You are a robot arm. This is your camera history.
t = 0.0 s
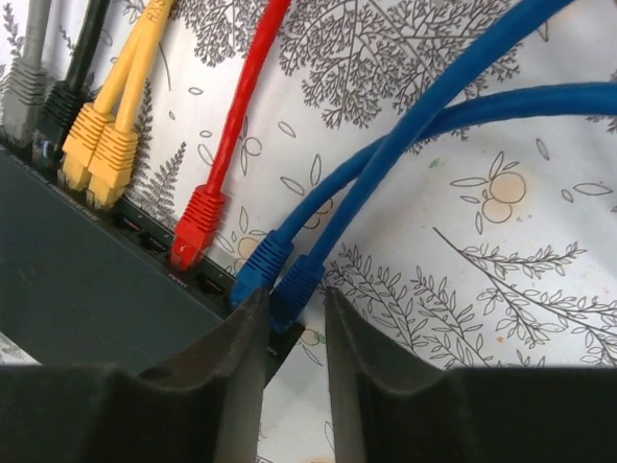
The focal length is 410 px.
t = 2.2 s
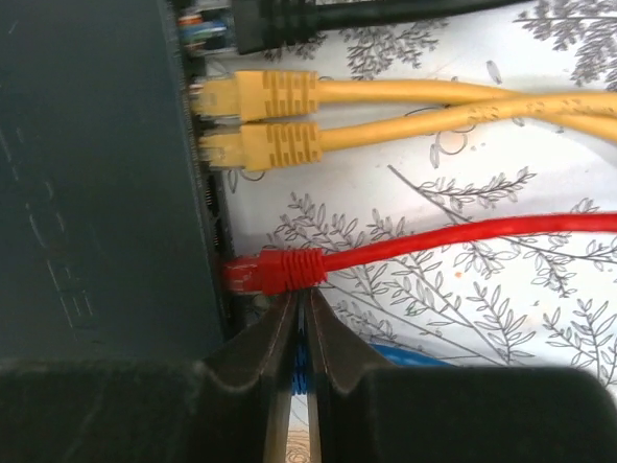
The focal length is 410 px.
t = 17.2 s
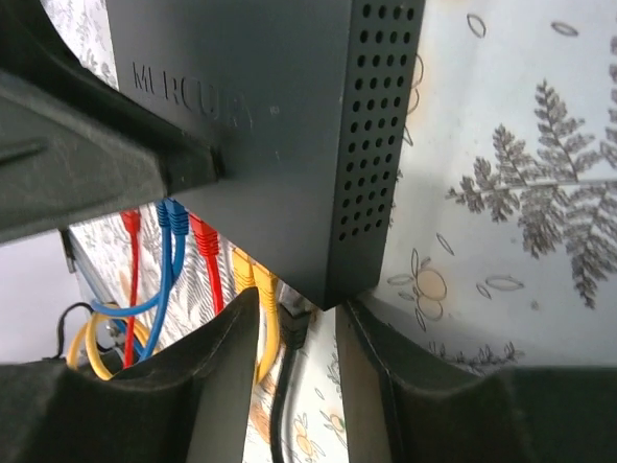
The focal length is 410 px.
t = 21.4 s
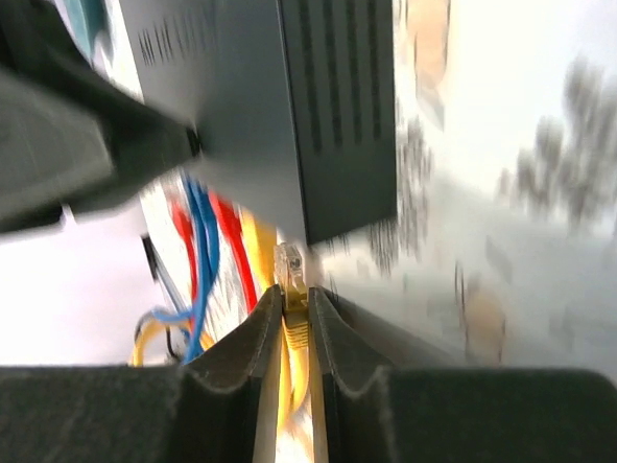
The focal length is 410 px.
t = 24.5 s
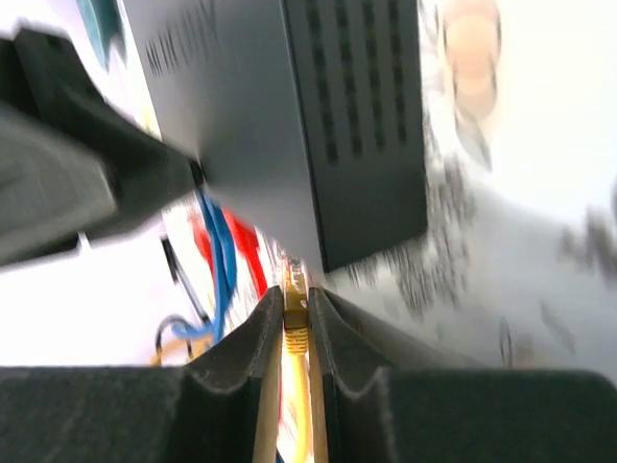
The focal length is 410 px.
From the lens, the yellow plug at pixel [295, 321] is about 13.4 centimeters away.
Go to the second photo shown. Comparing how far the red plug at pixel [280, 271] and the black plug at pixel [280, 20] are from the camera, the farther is the red plug.
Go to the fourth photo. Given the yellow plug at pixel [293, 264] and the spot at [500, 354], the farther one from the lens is the yellow plug at pixel [293, 264].
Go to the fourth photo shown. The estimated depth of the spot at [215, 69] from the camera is 10.5 centimeters.
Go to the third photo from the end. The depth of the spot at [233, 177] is 14.2 centimeters.
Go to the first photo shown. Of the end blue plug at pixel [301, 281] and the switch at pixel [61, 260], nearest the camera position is the end blue plug.
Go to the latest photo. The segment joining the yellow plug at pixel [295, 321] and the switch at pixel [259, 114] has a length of 7.5 centimeters.
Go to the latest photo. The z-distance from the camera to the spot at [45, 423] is 3.0 centimeters.
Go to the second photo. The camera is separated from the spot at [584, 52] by 11.3 centimeters.
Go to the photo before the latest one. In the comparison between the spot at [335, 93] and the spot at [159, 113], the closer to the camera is the spot at [335, 93].
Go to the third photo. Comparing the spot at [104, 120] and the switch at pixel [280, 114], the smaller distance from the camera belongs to the switch at pixel [280, 114].
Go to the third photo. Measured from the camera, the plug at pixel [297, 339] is 16.8 centimeters away.
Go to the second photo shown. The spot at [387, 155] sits 12.9 centimeters from the camera.
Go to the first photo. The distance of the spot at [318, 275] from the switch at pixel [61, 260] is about 11.0 centimeters.
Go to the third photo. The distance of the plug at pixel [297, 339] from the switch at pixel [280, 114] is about 9.4 centimeters.
